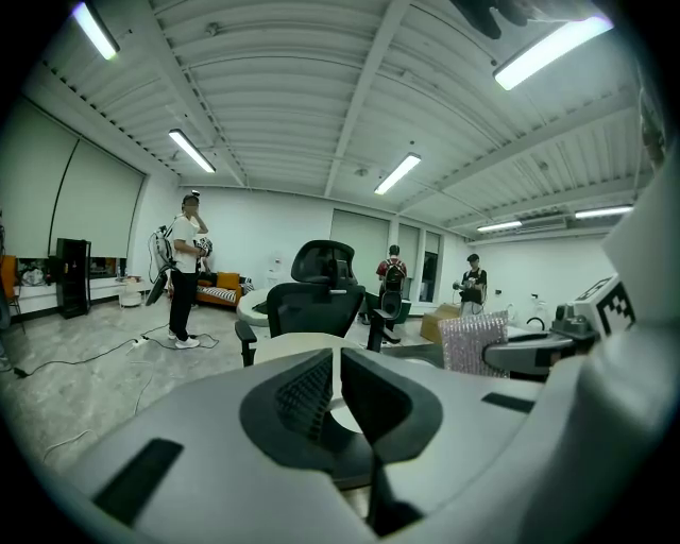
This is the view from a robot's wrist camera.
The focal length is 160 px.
> What is the depth value of the spot at (355, 162)?
7.4 feet
> In three-dimensional space, how far apart are the spot at (401, 192) and the spot at (362, 230)?
4.1 feet
> How much further from the camera does the spot at (362, 230) appear to be than the spot at (401, 192)?
2.5 feet
> Would you say the spot at (305, 272) lies more than 5 feet from where the camera is?
No
> The spot at (443, 259) — depth?
14.1 feet
> Work out whether the spot at (292, 145) or the spot at (257, 256) is the more distant one.
The spot at (257, 256)
